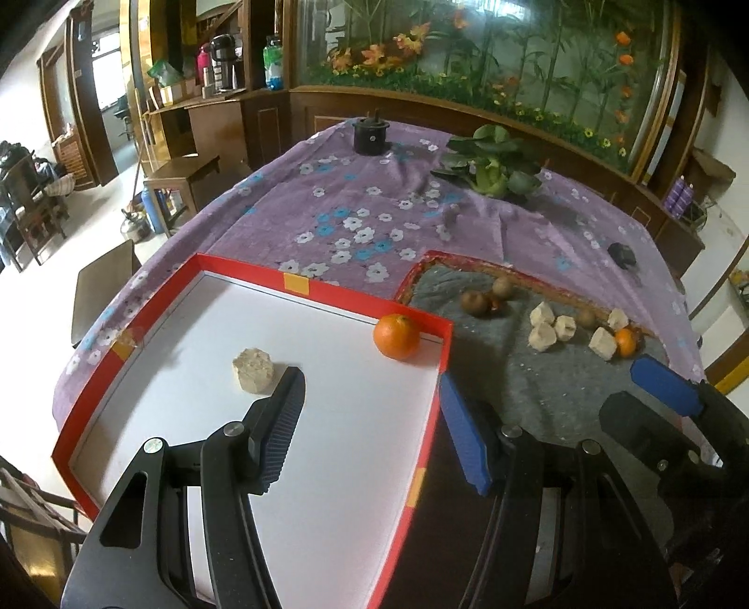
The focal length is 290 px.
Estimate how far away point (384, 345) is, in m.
0.205
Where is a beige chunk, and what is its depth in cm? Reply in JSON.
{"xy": [253, 370], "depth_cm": 18.5}
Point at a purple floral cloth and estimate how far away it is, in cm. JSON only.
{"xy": [365, 220], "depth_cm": 35.0}
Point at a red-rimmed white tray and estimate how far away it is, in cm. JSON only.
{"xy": [328, 293], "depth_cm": 23.8}
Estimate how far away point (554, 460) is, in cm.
6.2
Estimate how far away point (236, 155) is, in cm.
128.3
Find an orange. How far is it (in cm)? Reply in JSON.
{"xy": [397, 336], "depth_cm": 20.2}
